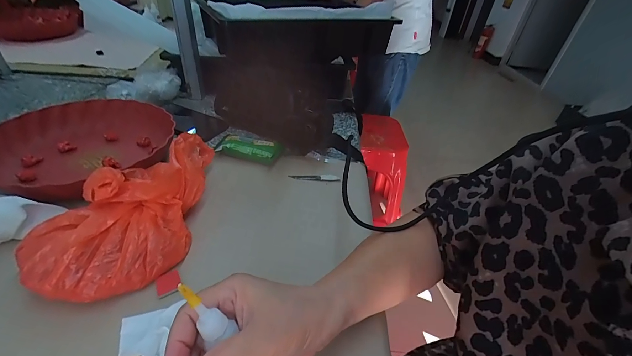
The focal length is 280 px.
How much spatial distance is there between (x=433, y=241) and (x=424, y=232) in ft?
0.047

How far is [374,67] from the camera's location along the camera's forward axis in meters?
1.066

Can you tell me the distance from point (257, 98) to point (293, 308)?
0.435 meters

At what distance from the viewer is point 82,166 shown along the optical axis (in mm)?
436

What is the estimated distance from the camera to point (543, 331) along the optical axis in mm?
201

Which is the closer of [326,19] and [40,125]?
[40,125]

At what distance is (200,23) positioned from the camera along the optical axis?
2.403 feet

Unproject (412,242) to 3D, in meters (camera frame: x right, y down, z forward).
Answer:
(0.102, 0.068, 0.297)

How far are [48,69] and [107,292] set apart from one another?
0.779 metres

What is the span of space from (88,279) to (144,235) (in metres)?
0.059

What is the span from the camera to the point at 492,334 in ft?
0.765

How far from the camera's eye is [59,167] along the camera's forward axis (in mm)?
431

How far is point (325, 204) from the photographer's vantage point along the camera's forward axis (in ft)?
1.419

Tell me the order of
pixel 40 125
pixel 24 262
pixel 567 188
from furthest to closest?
pixel 40 125
pixel 24 262
pixel 567 188

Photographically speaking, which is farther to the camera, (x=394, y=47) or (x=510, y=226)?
(x=394, y=47)

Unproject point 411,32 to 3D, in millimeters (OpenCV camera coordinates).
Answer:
(382, -579, 1128)

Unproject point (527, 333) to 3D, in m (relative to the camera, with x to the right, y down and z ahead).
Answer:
(0.158, 0.117, 0.212)

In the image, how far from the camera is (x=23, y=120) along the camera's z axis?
0.447 meters

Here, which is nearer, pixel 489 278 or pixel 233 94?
pixel 489 278

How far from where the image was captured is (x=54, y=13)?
1.002m

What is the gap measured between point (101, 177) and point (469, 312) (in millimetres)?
403

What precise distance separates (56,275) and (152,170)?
6.71 inches

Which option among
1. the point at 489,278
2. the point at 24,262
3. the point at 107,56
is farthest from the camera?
the point at 107,56
